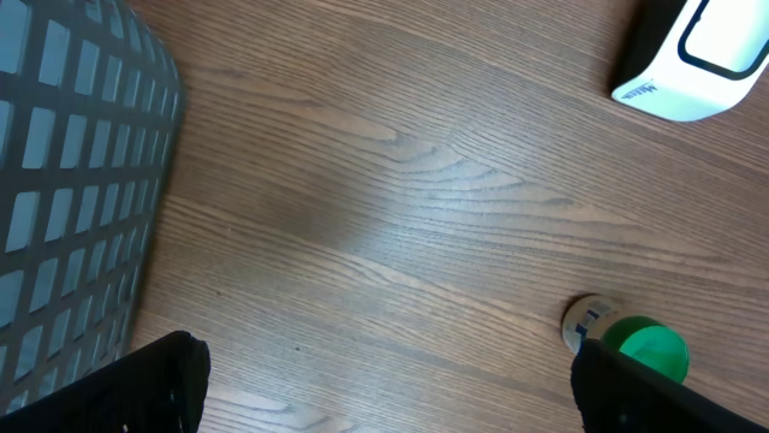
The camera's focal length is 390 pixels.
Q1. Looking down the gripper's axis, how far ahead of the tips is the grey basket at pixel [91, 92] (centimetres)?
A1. 12.6

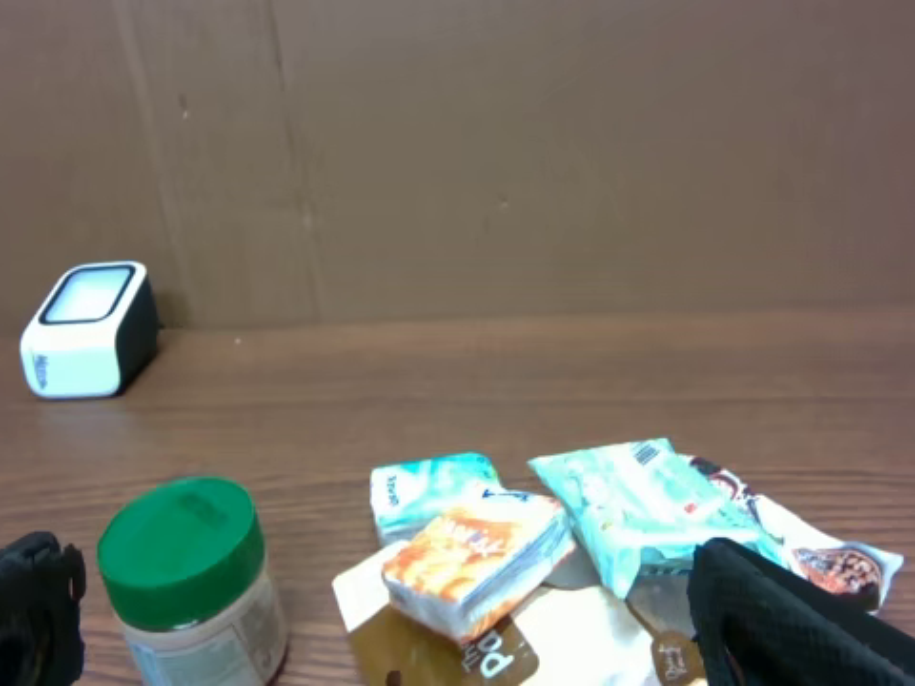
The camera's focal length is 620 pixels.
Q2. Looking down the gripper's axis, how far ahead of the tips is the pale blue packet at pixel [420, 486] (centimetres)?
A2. 21.5

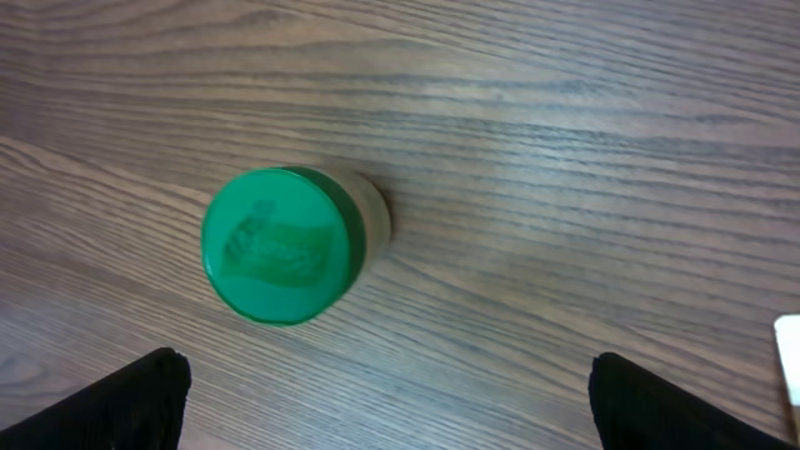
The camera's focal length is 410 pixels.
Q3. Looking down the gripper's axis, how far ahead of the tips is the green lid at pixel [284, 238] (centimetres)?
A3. 7.2

